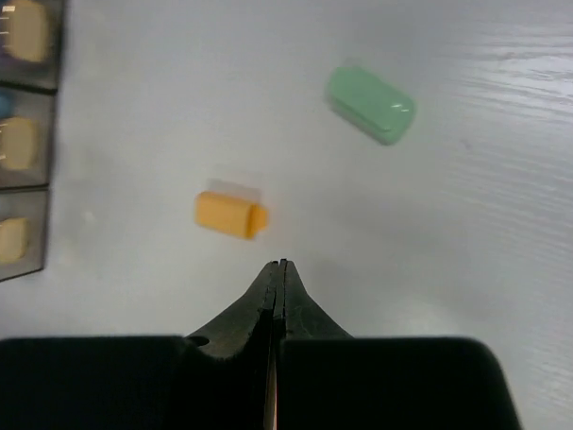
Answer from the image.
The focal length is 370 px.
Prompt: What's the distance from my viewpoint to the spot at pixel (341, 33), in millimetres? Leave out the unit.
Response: 201

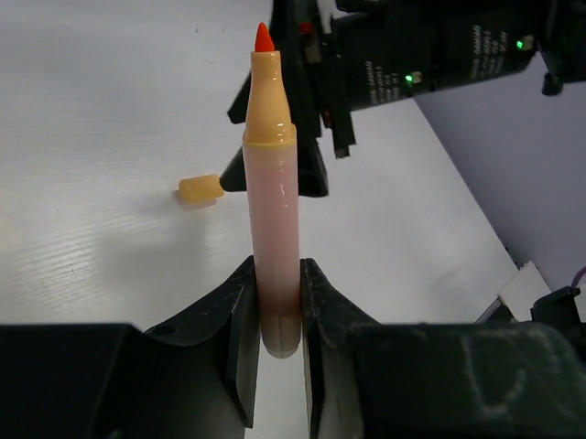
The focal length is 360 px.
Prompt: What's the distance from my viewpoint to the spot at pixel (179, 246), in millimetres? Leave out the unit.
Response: 316

